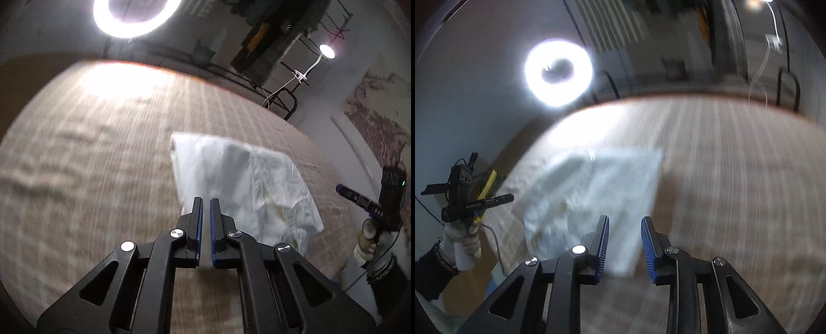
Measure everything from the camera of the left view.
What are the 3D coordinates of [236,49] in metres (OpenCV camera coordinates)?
(0.273, -1.040, 1.175)

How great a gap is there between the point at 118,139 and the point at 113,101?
0.400 ft

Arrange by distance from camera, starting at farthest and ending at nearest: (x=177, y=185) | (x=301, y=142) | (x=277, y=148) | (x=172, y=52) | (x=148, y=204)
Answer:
(x=172, y=52) > (x=301, y=142) > (x=277, y=148) > (x=177, y=185) > (x=148, y=204)

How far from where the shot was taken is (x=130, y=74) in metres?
0.364

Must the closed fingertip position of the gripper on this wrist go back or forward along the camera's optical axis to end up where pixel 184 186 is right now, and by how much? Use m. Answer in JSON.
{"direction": "forward", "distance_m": 0.087}

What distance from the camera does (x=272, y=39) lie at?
684 millimetres

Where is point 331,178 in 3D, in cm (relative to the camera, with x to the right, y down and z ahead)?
(58.5, 7.7, 56.9)

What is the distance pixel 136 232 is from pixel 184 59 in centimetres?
106.4

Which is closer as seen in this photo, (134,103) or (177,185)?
(177,185)

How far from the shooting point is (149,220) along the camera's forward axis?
178 millimetres

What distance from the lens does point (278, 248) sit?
0.065 m

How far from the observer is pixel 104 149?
208mm

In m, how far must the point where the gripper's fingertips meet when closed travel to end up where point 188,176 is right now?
0.099

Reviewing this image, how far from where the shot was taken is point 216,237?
7.7 centimetres

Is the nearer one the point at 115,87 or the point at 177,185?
the point at 177,185

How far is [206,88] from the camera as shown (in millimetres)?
470

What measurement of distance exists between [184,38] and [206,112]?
47.22 inches

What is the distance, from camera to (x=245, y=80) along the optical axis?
1.123m

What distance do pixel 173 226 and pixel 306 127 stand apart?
167.1 cm

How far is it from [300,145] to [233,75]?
834mm

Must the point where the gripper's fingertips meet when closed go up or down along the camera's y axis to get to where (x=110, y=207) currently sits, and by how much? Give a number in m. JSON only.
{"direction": "down", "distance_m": 0.023}

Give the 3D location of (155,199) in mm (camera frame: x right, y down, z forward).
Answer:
(-70, 50, 199)

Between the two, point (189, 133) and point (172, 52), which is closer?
point (189, 133)

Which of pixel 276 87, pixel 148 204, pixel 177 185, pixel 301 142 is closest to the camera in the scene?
pixel 148 204

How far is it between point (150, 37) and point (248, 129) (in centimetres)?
130.1

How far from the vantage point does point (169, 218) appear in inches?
7.52

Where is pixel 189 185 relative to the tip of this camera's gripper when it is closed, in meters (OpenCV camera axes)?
(-0.024, -0.002, 0.085)
